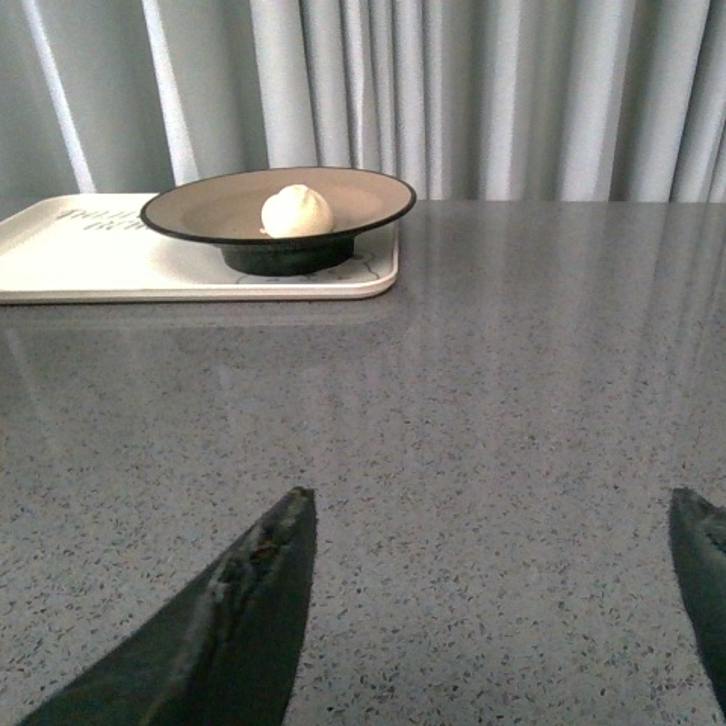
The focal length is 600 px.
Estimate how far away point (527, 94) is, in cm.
66.9
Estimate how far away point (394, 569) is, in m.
0.23
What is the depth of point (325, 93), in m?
0.65
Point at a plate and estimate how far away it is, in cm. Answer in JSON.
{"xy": [214, 210], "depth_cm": 53.9}
